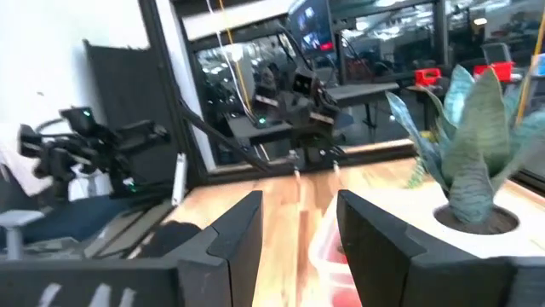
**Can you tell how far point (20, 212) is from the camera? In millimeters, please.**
Approximately 1382 millimeters

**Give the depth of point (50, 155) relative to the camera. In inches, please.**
Approximately 26.6 inches

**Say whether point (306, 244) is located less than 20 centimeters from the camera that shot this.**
No

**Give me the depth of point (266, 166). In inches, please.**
Approximately 31.0 inches

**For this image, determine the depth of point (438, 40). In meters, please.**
Approximately 2.992 meters

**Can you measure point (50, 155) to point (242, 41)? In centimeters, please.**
Approximately 287.8 centimeters

